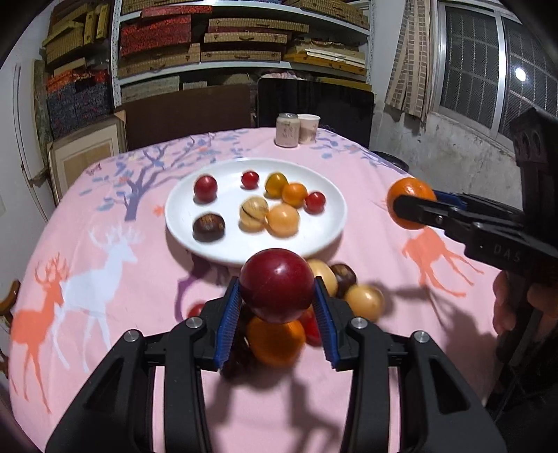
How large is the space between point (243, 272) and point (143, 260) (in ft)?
0.647

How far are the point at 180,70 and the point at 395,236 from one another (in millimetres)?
1400

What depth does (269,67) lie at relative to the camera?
1.164 metres

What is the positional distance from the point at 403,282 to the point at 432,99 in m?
1.645

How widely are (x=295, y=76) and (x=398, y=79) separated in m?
0.796

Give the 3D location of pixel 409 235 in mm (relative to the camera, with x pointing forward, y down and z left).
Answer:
(289, 9, -209)

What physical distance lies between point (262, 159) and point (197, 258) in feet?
0.766

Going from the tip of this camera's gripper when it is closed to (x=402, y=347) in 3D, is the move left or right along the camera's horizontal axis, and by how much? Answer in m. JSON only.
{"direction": "right", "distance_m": 0.050}

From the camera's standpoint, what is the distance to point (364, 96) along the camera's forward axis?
1387mm

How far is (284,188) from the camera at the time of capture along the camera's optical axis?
0.314m

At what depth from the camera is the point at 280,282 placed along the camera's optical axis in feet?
0.314

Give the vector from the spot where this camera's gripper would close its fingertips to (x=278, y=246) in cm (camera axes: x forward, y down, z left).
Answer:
(13.0, -1.5, -0.3)

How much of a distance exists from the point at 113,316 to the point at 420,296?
0.348 metres

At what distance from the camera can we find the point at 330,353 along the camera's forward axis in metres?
0.070

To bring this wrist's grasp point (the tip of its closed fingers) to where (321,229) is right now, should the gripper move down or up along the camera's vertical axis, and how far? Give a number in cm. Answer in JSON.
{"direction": "up", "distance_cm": 3.6}

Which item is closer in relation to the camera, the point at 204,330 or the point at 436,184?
the point at 204,330

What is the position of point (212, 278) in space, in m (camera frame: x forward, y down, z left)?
(0.225, 0.053, 0.069)

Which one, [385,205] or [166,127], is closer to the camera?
[385,205]

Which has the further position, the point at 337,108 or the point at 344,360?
the point at 337,108

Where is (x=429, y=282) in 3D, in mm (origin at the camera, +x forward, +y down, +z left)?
(226, 69, -204)

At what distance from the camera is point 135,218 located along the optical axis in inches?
11.57

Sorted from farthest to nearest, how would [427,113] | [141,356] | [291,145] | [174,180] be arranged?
[427,113]
[291,145]
[174,180]
[141,356]

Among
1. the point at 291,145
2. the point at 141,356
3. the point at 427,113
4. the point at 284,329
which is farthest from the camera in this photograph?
the point at 427,113

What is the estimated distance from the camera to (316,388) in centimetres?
14.1

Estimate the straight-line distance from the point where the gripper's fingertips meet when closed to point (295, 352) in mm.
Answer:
62

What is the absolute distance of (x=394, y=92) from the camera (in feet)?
3.971

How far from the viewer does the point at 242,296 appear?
0.342ft
